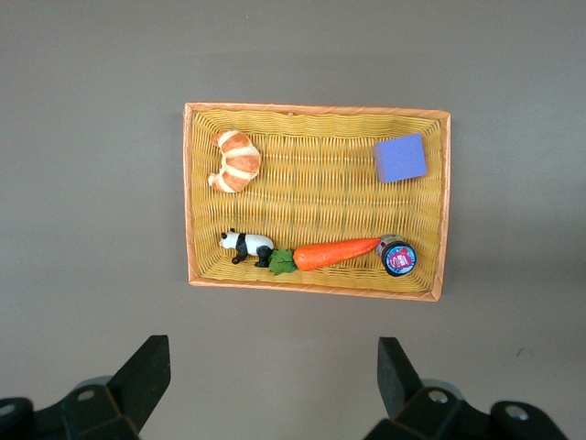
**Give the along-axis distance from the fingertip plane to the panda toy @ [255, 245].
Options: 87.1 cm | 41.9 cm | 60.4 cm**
41.9 cm

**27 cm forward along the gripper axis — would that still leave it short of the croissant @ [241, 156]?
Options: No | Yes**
Yes

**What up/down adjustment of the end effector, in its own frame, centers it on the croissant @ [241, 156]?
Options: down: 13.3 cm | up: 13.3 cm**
up: 13.3 cm

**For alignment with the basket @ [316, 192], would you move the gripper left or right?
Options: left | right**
right

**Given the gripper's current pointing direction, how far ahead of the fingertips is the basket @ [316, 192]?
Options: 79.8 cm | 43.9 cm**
43.9 cm

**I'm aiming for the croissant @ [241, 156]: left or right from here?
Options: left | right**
left

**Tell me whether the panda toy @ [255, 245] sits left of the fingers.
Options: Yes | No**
Yes

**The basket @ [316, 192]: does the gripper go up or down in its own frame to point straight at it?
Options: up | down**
up

